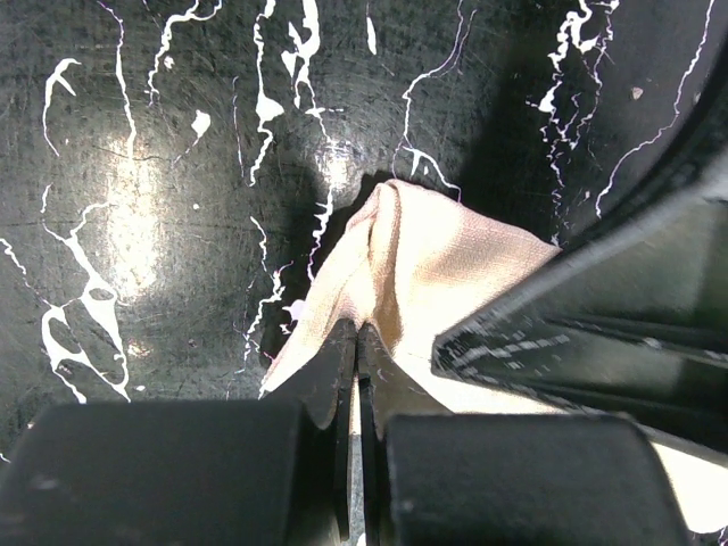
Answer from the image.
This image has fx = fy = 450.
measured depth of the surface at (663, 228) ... 0.097 m
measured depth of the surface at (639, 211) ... 0.101 m
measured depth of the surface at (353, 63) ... 0.139 m
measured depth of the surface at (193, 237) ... 0.147 m
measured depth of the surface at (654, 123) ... 0.169 m
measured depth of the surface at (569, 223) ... 0.176 m
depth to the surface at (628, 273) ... 0.105 m
